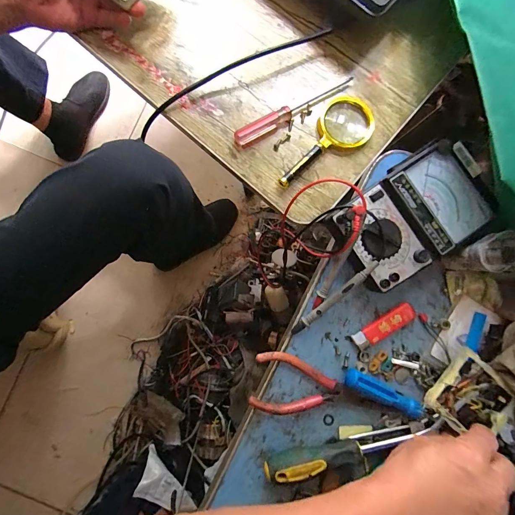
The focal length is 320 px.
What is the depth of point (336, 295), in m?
0.366
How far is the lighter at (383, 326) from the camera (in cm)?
38.9
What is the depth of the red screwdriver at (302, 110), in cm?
40.1
